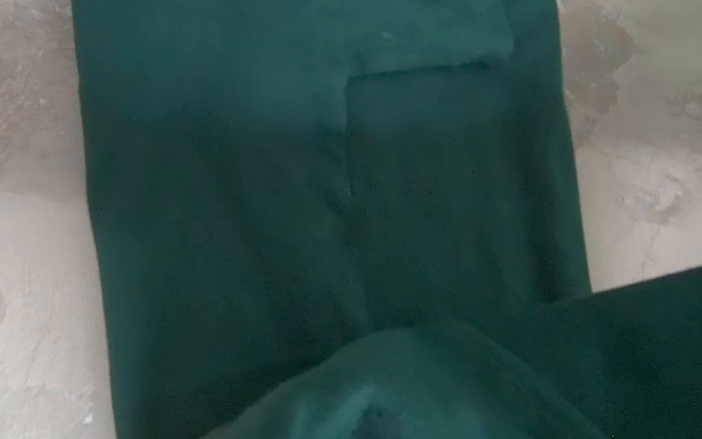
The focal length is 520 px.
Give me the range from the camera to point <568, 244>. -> 10.9 in
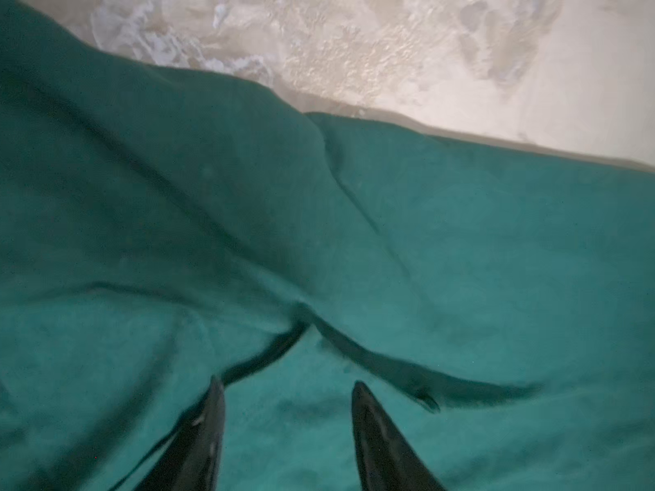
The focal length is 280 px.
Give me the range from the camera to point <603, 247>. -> 8.2 in
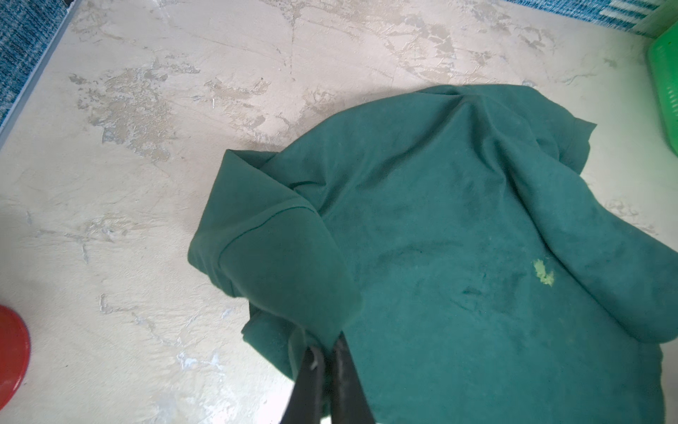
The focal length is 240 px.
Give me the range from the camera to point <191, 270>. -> 9.0 in
